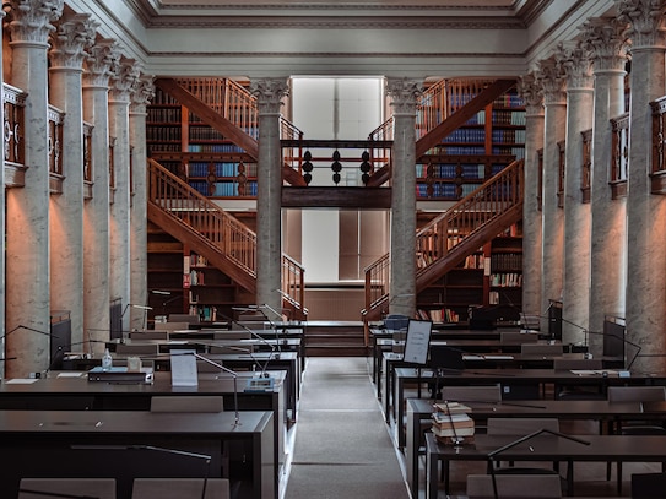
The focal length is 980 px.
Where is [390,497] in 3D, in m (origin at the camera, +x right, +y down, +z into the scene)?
(0.43, 1.86, 7.39)

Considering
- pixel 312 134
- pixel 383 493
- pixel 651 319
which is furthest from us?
pixel 312 134

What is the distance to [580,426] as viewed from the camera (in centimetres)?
1004

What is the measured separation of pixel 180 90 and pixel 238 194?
2488 mm

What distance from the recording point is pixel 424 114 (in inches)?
722

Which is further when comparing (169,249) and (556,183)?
(169,249)

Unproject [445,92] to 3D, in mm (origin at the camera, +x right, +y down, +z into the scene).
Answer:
(2054, -2858, 17861)

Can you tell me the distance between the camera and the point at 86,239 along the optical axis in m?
13.4

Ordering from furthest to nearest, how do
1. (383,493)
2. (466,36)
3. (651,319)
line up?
(466,36) > (651,319) > (383,493)

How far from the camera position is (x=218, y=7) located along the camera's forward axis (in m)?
15.6

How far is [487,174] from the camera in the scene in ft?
60.2

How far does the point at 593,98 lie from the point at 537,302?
390 centimetres

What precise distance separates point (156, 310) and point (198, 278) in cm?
94

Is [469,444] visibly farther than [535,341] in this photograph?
No

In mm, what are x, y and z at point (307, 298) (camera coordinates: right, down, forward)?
(-502, 957, 19160)

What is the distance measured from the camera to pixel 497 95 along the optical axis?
1676cm

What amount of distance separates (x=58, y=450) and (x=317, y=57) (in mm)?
10769

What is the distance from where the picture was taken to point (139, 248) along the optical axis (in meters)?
16.0

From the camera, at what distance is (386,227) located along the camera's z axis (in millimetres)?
19899

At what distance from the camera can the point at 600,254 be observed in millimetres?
11931

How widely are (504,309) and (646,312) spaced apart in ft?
22.8

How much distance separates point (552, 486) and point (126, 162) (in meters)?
11.2

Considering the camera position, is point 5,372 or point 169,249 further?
point 169,249
